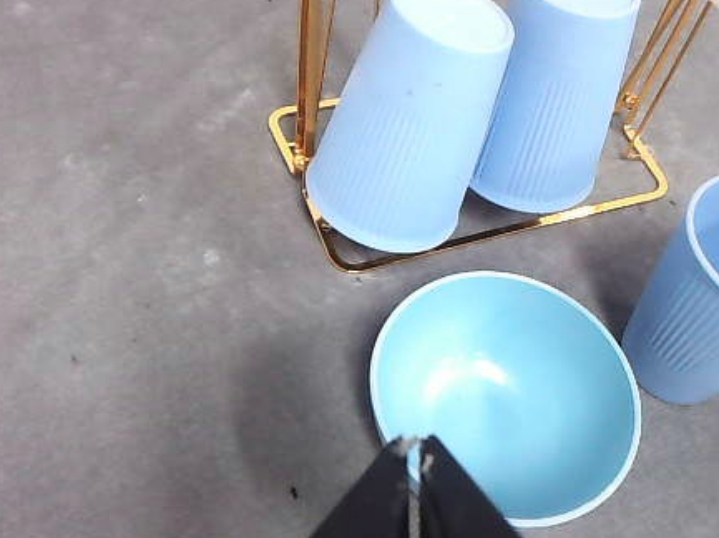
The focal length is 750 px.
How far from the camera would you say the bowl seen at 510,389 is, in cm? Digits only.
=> 36.9
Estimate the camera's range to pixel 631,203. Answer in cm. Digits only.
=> 47.2
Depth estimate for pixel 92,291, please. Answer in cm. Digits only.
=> 39.5
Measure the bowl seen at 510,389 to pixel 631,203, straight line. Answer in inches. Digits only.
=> 6.9
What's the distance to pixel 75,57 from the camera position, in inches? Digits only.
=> 19.3
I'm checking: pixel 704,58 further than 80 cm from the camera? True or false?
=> false
